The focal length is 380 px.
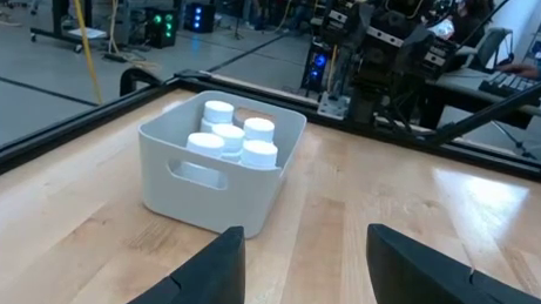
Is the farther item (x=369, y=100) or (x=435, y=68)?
(x=369, y=100)

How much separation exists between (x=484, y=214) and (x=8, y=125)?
2.677m

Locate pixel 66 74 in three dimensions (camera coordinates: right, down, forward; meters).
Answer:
(-1.833, -0.692, 3.415)

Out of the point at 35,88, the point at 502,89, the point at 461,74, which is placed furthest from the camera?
the point at 35,88

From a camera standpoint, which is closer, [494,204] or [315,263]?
[315,263]

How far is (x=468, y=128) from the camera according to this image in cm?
69.1

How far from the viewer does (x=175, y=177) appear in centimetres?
34.7

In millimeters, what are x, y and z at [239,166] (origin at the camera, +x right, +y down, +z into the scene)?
(-26, 12, 326)

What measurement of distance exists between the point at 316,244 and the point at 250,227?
7.2 centimetres

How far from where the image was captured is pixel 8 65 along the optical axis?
11.006 ft

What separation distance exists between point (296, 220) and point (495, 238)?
0.853 feet

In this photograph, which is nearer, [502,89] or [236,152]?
[236,152]

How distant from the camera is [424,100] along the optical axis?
3.868ft

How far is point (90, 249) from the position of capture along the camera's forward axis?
12.11 inches

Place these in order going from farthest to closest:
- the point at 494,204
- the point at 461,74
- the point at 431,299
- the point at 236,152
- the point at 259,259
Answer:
the point at 461,74 → the point at 494,204 → the point at 236,152 → the point at 259,259 → the point at 431,299

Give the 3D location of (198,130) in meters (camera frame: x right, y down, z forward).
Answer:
(-0.094, -0.027, 0.502)

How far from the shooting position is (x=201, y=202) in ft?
1.155

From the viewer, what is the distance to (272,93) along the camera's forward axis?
81.1cm

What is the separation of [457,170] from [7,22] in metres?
5.412

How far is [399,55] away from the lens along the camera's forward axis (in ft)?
1.676

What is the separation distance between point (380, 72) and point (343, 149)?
16.4cm

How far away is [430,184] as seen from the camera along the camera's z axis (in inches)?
22.73

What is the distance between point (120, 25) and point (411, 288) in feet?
17.350
